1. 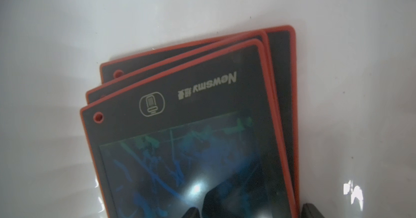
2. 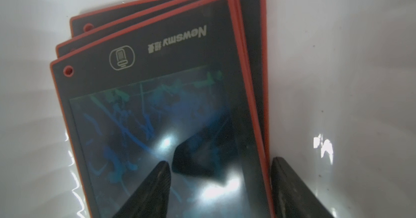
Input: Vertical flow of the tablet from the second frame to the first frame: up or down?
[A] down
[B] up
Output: A
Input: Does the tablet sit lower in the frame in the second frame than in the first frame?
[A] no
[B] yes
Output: A
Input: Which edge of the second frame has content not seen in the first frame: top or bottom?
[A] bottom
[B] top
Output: A
